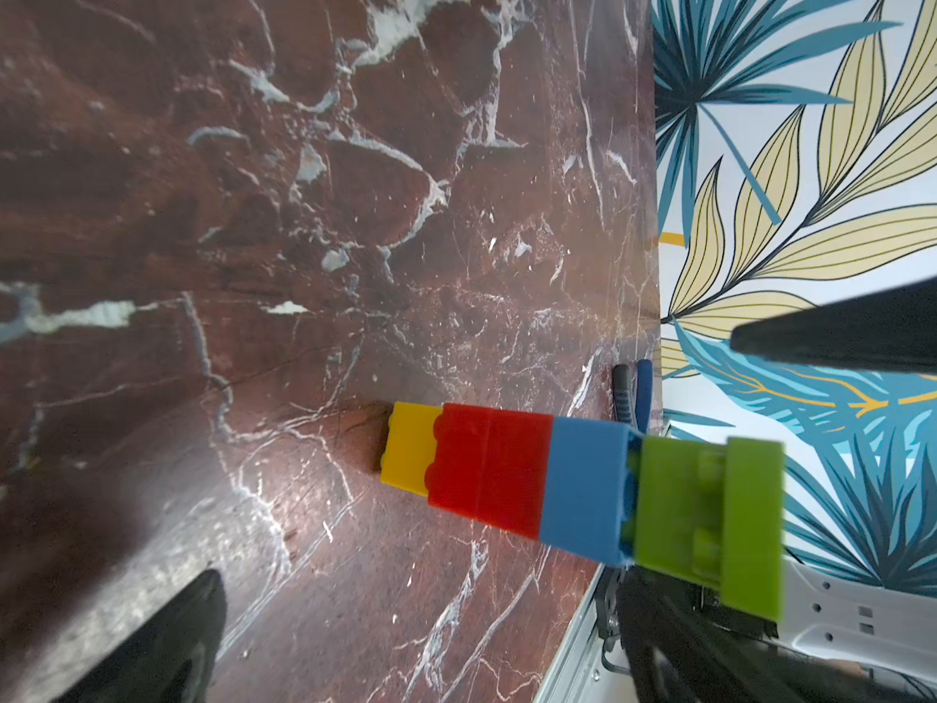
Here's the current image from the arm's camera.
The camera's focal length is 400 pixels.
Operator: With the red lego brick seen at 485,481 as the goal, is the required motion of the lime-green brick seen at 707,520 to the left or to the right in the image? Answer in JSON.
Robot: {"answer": "left"}
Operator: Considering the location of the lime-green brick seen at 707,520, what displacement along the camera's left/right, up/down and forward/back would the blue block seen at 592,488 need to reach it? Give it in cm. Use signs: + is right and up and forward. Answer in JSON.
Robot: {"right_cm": 2.4, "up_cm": -0.5, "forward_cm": -0.7}
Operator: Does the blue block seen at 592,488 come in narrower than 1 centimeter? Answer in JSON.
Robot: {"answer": false}
